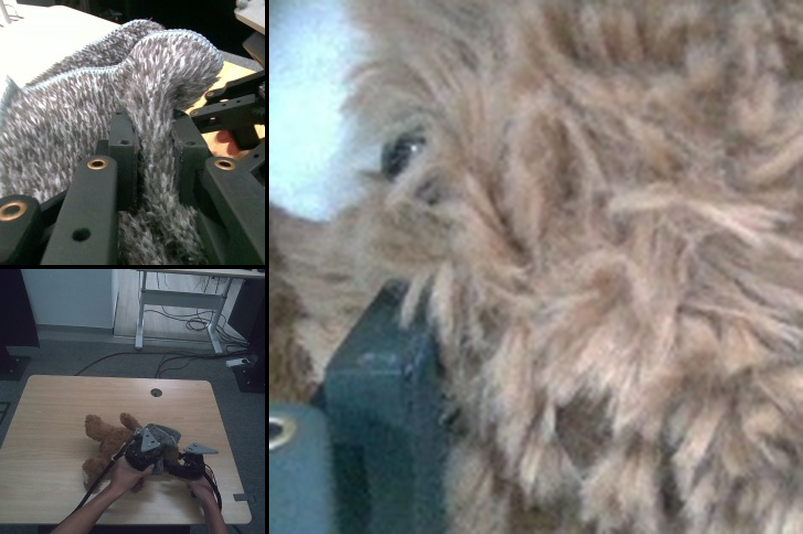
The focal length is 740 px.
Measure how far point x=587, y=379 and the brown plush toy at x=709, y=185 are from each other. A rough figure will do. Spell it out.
One inch.
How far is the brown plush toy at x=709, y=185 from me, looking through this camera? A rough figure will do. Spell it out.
Three inches.
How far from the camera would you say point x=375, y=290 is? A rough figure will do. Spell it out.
Four inches.
